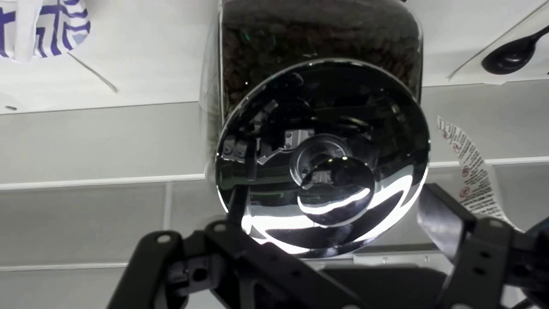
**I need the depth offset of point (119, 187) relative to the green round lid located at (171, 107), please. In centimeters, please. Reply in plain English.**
I can't spot any green round lid.

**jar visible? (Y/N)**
Y

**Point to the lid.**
(369, 99)

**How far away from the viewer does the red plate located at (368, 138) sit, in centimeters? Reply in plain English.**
I don't see a red plate.

